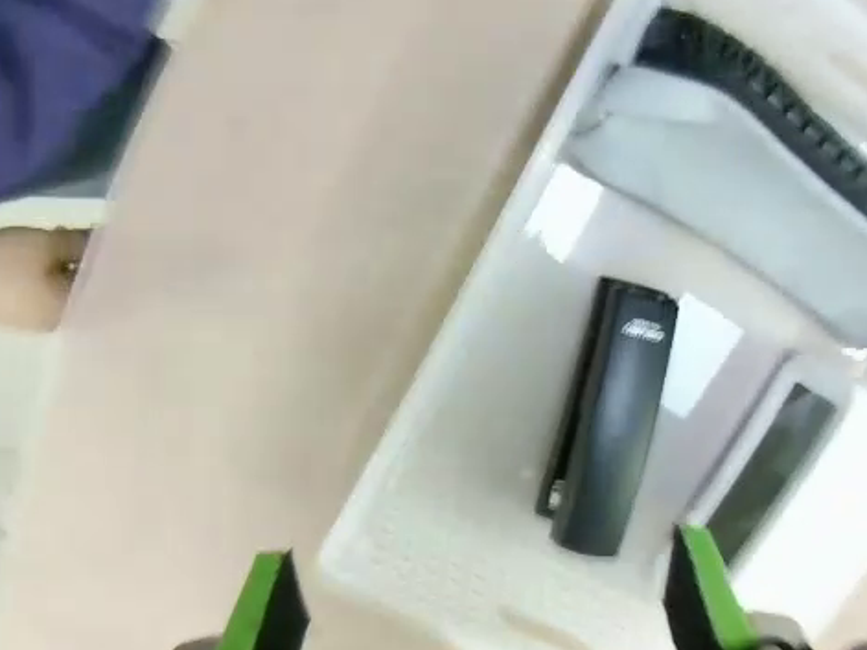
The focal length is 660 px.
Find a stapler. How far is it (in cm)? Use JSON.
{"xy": [612, 420], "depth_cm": 28.7}
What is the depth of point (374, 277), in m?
0.299
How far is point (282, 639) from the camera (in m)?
0.125
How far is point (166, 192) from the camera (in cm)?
29.2
